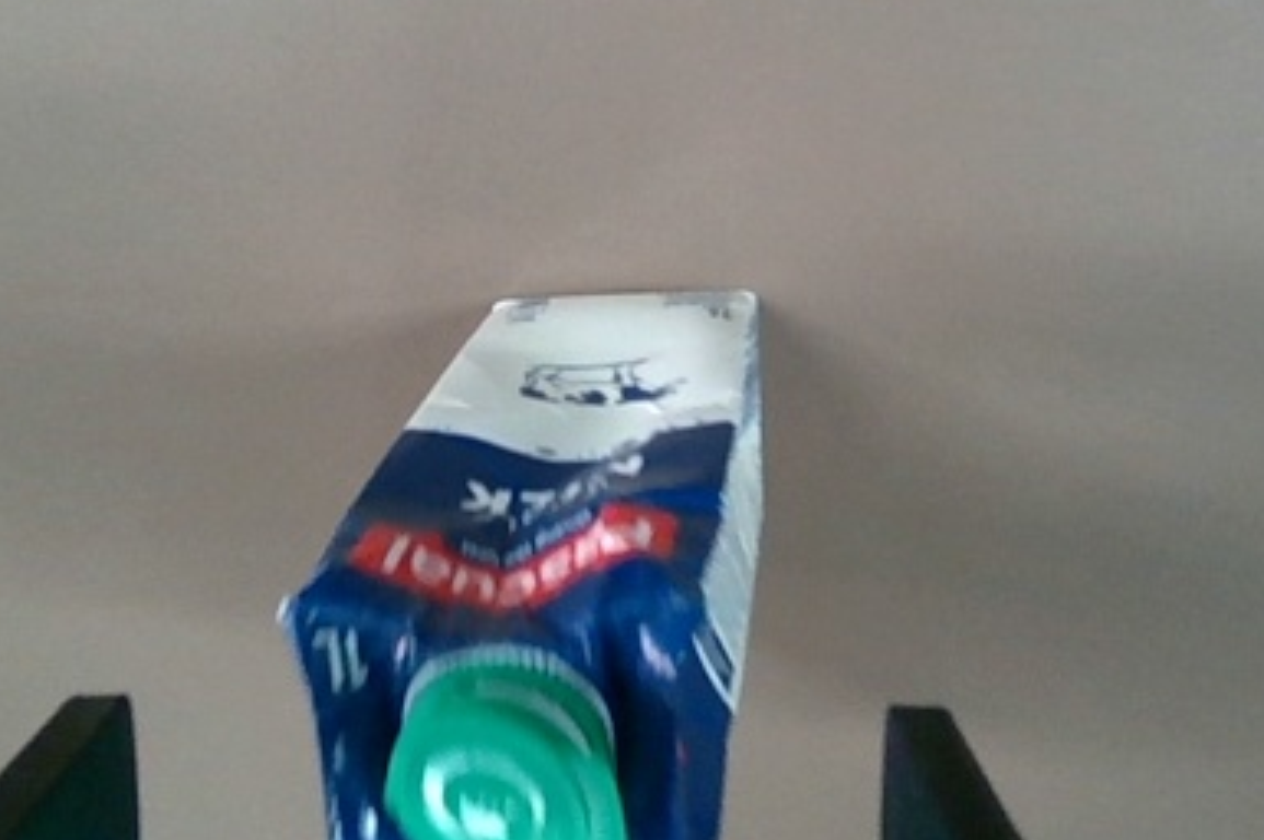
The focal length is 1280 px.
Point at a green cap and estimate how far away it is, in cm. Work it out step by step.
Position in the image: (500, 779)
Edge pixels: (384, 793), (611, 760)
Apparent size = √((611 − 384)² + (793 − 760)²) = 229 px
Real size ≈ 3.2 cm
Distance = focal length × real size / apparent size = 1280 × 3.2 / 229 = 17.9 cm
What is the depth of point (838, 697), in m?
0.38
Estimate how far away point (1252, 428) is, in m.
0.34
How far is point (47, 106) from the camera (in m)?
0.37
